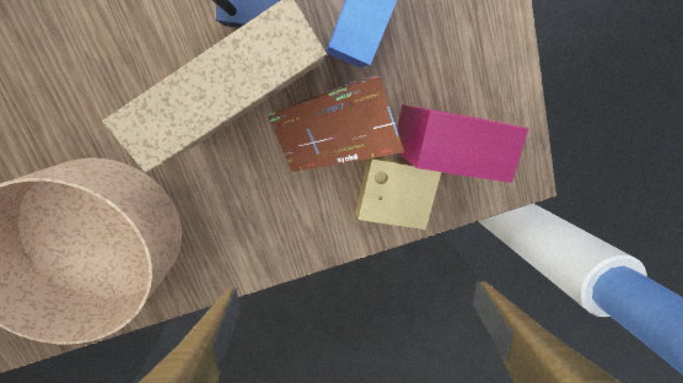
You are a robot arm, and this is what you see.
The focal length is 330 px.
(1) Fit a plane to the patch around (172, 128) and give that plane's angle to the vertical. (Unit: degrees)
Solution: Approx. 90°
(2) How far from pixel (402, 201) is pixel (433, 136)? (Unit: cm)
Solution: Approx. 10.4 cm
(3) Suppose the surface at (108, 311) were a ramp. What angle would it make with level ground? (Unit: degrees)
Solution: Approx. 90°
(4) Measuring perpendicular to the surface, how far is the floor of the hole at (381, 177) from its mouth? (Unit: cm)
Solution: Approx. 0.9 cm
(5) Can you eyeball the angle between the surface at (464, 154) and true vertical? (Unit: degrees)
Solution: Approx. 90°
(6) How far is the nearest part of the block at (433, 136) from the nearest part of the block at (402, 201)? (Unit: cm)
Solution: Approx. 1.0 cm
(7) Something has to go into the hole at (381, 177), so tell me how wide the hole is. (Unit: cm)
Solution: Approx. 1.5 cm
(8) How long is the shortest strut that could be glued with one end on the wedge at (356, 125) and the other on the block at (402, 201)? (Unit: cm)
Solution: Approx. 1.3 cm
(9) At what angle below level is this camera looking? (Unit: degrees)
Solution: Approx. 71°
